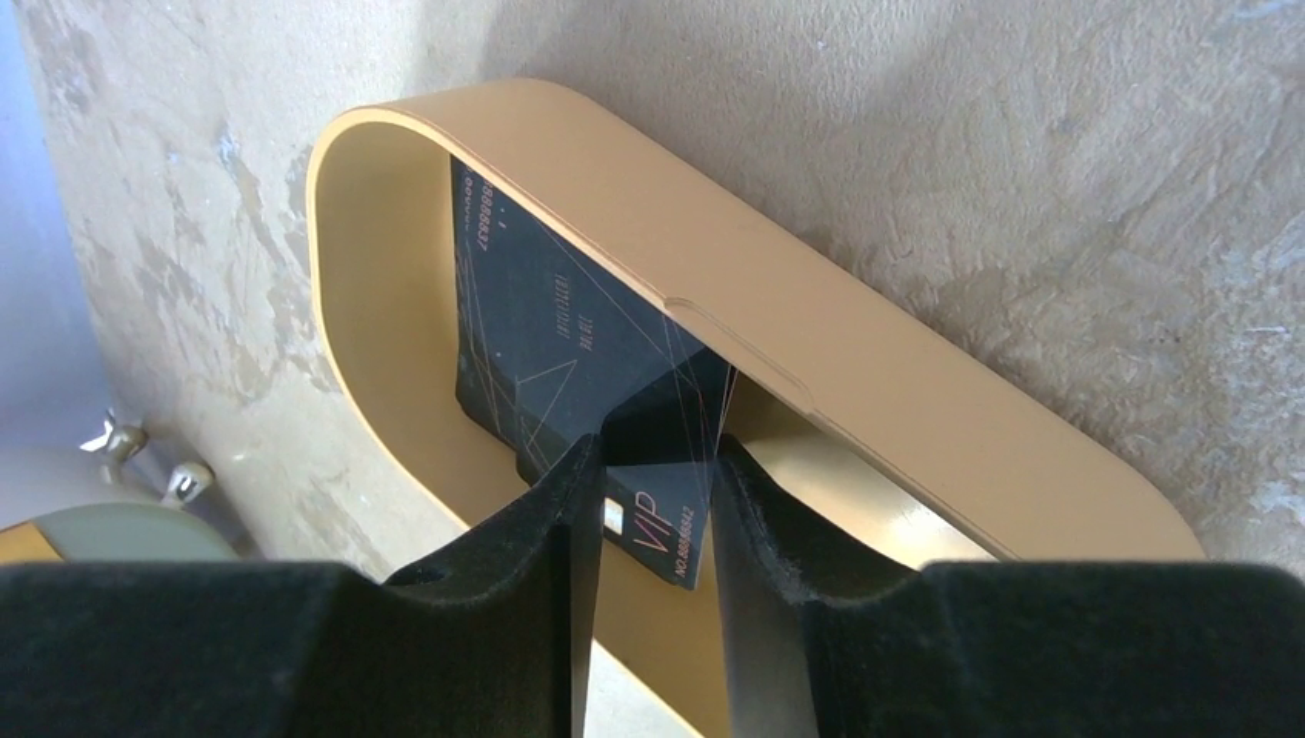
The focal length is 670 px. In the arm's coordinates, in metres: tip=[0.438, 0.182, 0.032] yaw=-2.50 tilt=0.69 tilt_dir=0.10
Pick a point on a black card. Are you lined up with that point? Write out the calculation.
Black card: pixel (582, 365)
Going straight down, the gripper lands at: (658, 448)
Offset right in the picture ≈ -0.017 m
Offset up in the picture ≈ 0.018 m
Picture right, in the arm's axes = (cos(yaw), sin(yaw)) = (cos(-2.50), sin(-2.50)) = (-0.801, -0.598)
Picture up, in the arm's axes = (-sin(yaw), cos(yaw)) = (0.598, -0.801)
Move = offset right * picture right + offset up * picture up = -0.017 * (-0.801, -0.598) + 0.018 * (0.598, -0.801) = (0.024, -0.004) m
Target = tip + move = (0.438, 0.182) + (0.024, -0.004) = (0.462, 0.178) m
Length of the move = sqrt(0.024^2 + (-0.004)^2) = 0.024 m
Lined up (within 0.02 m)? 0.024 >= 0.02, so no
